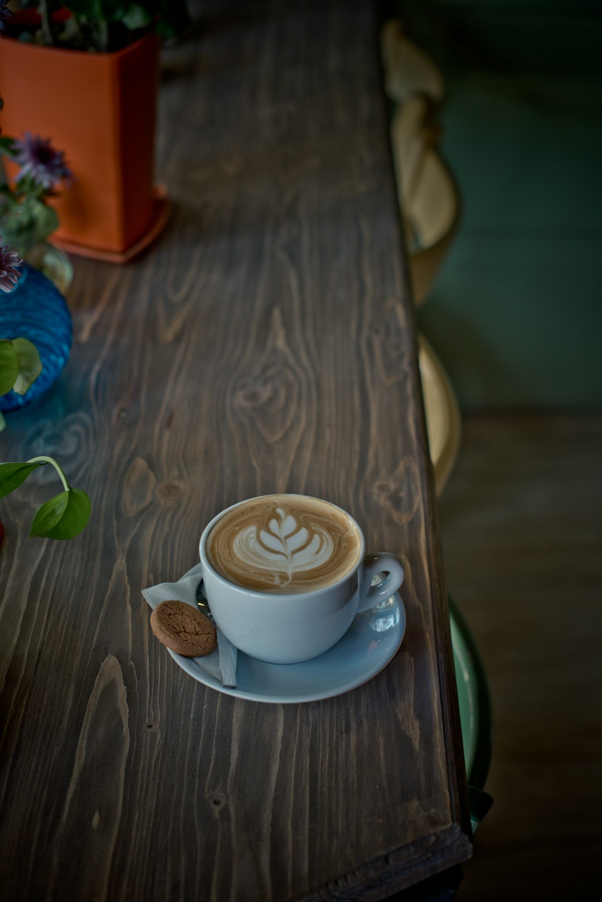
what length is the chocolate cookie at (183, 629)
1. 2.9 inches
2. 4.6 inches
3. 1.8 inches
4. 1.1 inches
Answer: 3
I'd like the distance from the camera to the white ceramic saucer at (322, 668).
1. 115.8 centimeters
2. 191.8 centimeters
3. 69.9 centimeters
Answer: 3
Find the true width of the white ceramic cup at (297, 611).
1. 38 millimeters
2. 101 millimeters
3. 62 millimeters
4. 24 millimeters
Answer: 2
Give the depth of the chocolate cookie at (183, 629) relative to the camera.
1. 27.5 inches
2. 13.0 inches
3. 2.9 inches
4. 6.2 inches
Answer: 1
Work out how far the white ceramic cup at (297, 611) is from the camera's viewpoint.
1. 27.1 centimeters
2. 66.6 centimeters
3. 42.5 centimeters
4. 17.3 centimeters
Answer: 2
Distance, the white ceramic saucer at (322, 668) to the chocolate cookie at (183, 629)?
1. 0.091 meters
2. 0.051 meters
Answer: 1
